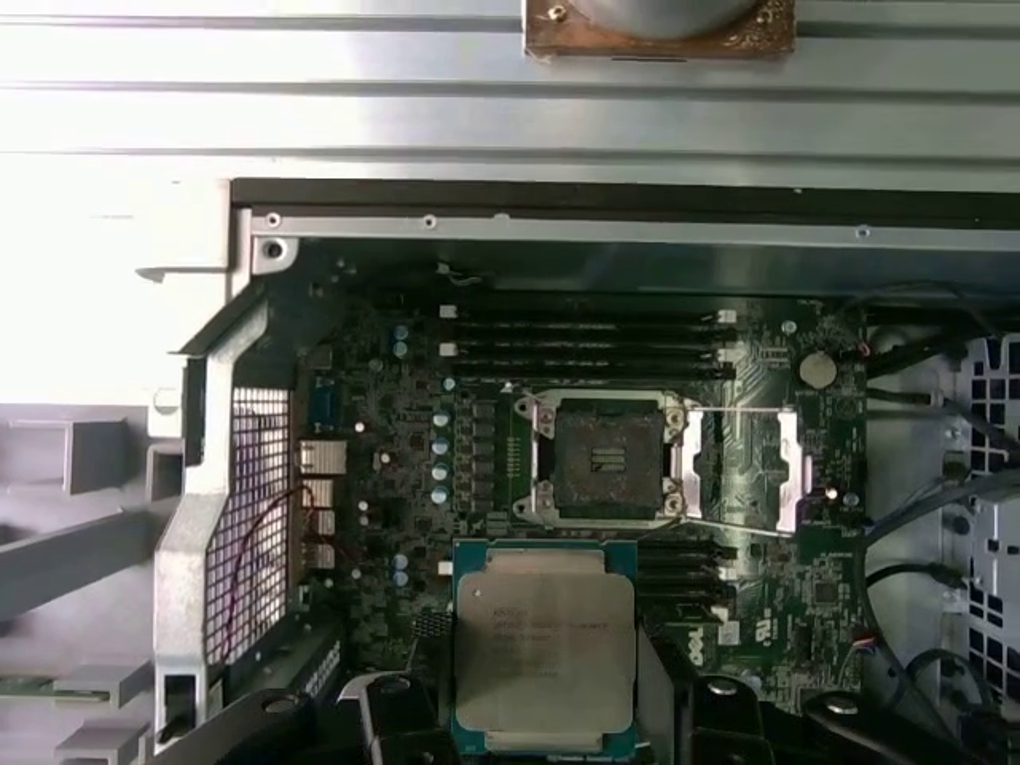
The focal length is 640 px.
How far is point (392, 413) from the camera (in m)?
0.35
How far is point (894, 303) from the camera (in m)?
0.36
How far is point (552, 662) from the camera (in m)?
0.15
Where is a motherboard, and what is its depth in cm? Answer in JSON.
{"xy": [686, 426], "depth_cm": 34.0}
